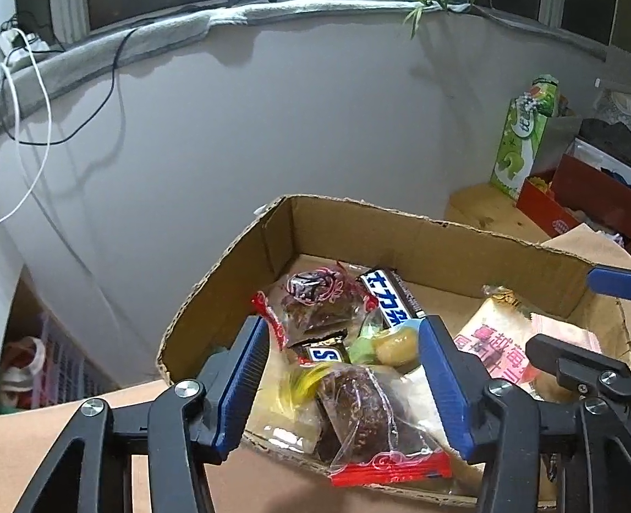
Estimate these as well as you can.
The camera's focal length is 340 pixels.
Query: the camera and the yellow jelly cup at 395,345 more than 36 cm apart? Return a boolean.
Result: false
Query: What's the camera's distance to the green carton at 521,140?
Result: 66 cm
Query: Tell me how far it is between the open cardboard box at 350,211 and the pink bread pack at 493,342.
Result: 14 cm
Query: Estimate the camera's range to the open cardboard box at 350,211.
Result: 25 cm
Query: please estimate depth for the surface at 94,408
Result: 7 cm
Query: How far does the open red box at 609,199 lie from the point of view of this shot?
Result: 52 cm
